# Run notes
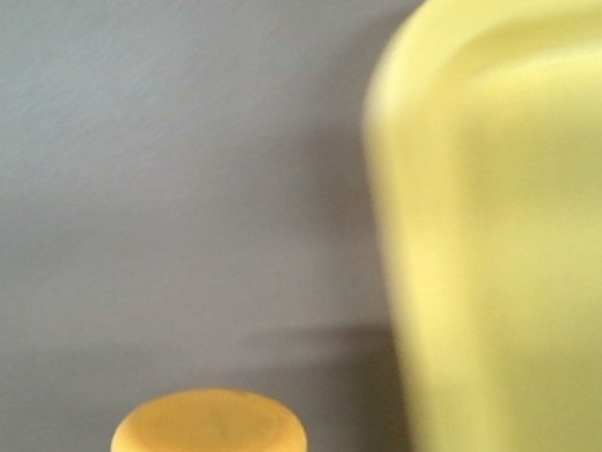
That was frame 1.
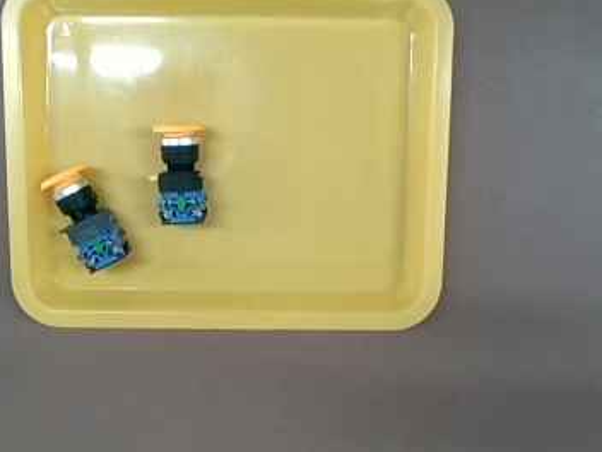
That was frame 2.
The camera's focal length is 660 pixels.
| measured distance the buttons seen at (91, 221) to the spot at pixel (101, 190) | 3.6 cm |
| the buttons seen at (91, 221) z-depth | 49.7 cm |
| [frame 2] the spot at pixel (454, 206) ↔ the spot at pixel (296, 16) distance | 19.5 cm |
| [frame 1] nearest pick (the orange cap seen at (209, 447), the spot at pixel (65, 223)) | The orange cap seen at (209, 447) |
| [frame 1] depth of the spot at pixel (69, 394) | 22.5 cm |
